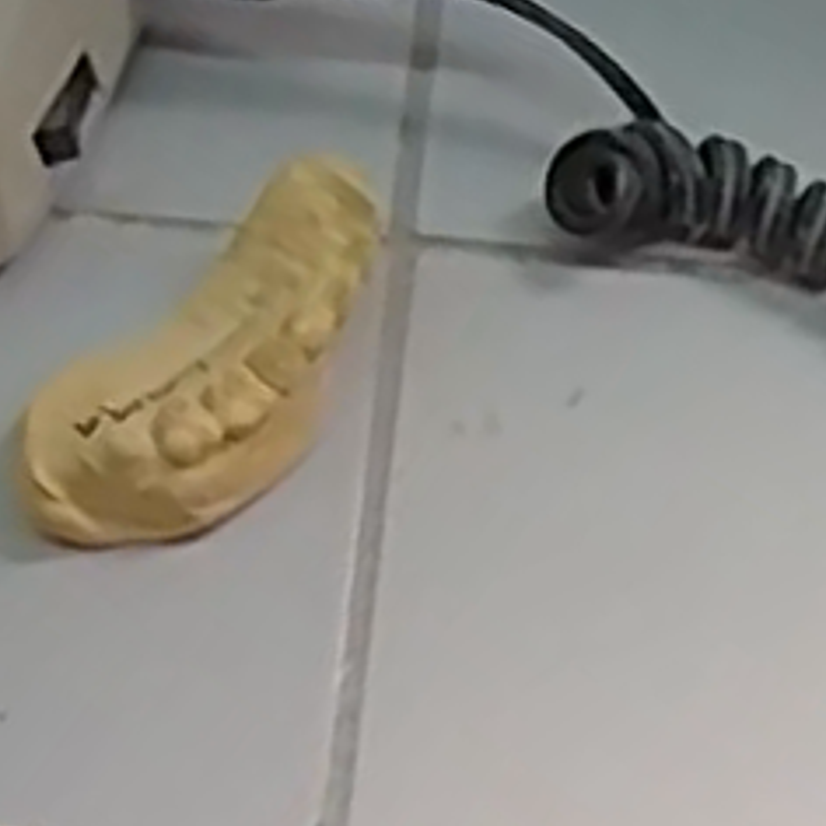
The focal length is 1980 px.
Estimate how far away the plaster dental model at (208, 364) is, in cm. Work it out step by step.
Endpoints: (31, 523), (377, 205)
Actual size ≈ 7.3 cm
Size in the image = √((377 - 31)² + (523 - 205)²) = 470 px
Distance from the camera = focal length × actual size / size in the image = 1980 × 7.3 / 470 = 30.8 cm
